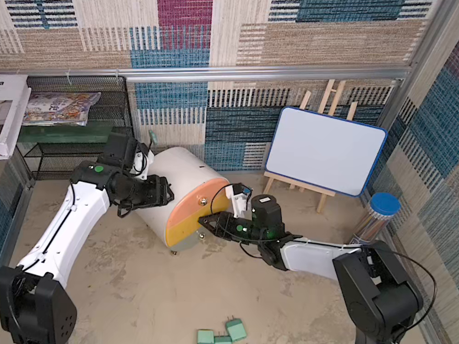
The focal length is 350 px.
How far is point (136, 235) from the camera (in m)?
1.073
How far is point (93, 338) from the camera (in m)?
0.878
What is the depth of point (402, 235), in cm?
104.7
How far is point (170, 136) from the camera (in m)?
1.157
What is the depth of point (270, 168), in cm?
112.1
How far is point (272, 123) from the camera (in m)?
1.120
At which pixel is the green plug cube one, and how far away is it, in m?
(234, 328), 0.872 m
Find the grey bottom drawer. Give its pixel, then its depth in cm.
(190, 240), 93.4 cm
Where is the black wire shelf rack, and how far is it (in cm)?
(47, 152), 116.9 cm
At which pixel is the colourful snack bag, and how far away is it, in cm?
(41, 108), 85.7 cm
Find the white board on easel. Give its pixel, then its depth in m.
(332, 154), 0.994 m
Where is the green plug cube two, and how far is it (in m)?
(205, 342), 0.844 m
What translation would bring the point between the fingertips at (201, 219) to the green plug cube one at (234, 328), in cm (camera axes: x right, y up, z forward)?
7.9, -27.0, -6.5
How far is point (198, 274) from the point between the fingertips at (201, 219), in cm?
16.6
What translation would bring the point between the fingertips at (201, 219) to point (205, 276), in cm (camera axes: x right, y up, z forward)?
1.5, -16.3, 5.2
